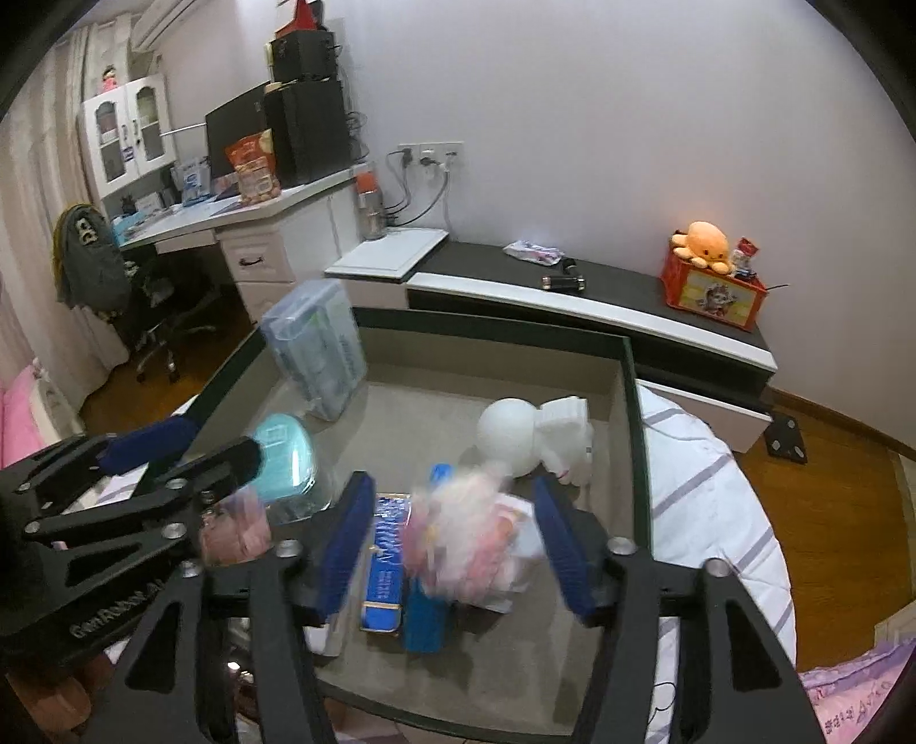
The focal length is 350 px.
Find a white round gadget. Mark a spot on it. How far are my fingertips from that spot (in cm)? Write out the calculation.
Where the fingertips would meet: pixel (454, 489), depth ≈ 12.9 cm
White round gadget: pixel (509, 435), depth ≈ 18.7 cm
Forward = object depth - fingertip depth = 18.7 - 12.9 = 5.8 cm
Right of the fingertips ≈ 3.0 cm
Down from the fingertips ≈ -1.3 cm
Distance = sqrt(forward^2 + right^2 + down^2) = sqrt(5.8^2 + 3.0^2 + (-1.3)^2) = 6.7 cm
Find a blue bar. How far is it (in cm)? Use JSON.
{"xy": [423, 618], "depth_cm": 13.5}
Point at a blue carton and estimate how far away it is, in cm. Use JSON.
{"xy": [386, 564], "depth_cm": 16.0}
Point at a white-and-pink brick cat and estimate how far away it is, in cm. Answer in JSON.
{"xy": [469, 533], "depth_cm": 12.6}
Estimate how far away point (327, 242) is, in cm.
105.3
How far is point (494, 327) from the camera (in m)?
0.24
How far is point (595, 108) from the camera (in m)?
0.74
